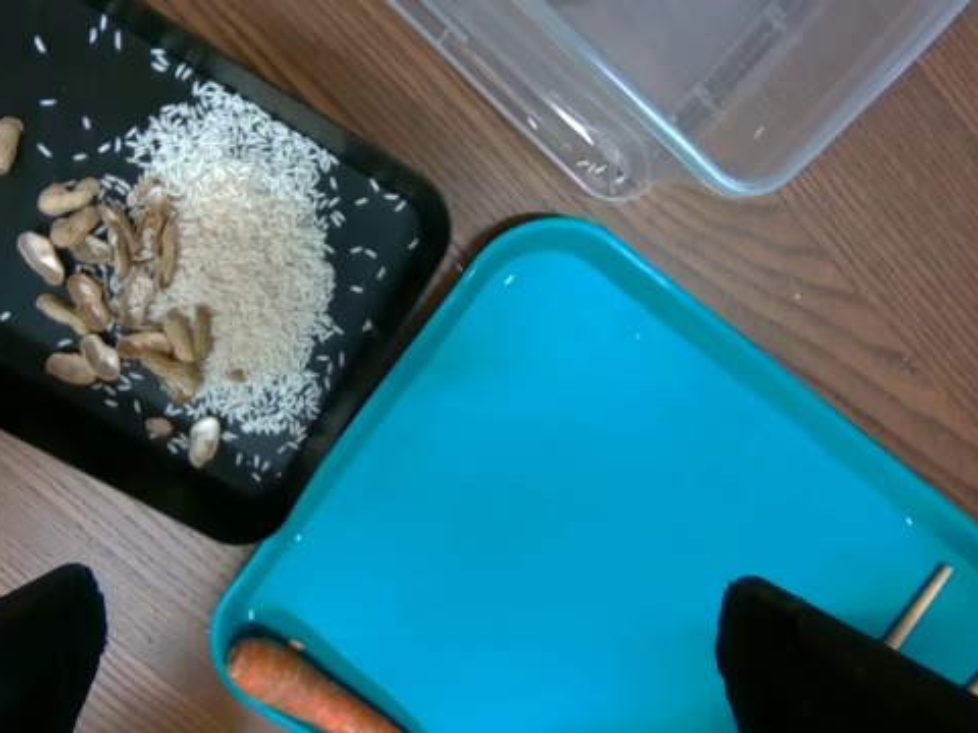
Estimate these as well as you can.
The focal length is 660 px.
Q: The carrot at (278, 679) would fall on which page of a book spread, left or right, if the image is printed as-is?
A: left
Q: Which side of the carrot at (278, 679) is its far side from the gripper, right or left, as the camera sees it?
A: left
